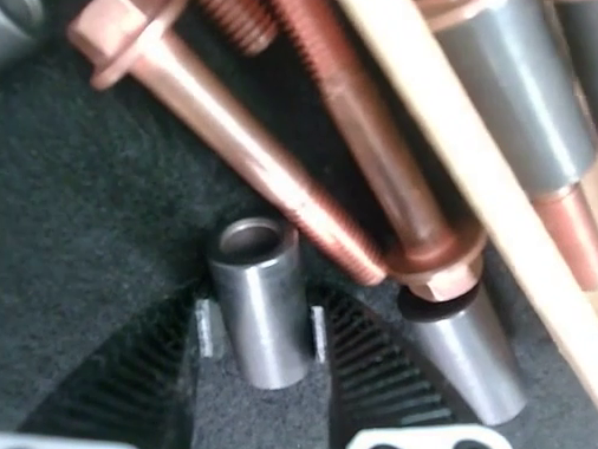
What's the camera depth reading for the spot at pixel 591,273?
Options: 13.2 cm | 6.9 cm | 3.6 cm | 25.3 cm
13.2 cm
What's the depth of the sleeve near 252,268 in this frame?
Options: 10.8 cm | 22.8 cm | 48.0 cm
10.8 cm
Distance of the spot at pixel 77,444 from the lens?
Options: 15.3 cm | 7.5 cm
7.5 cm
